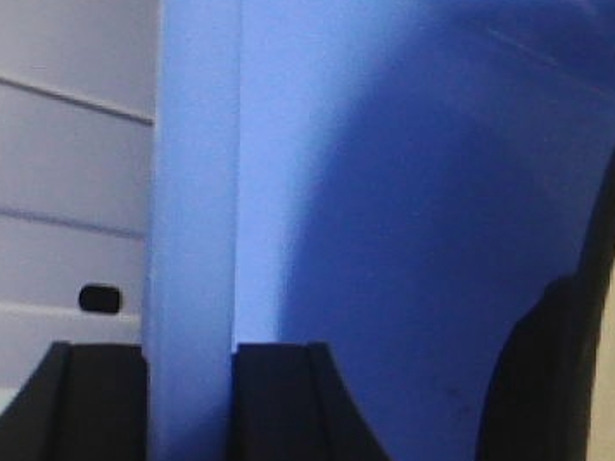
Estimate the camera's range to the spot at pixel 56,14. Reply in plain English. The spot at pixel 56,14 appears at a camera distance of 8.5 inches.
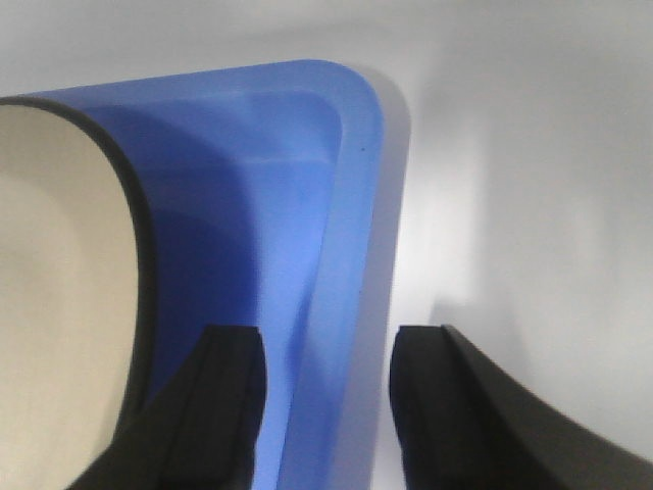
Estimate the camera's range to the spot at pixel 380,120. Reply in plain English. The spot at pixel 380,120 appears at a camera distance of 6.9 inches.
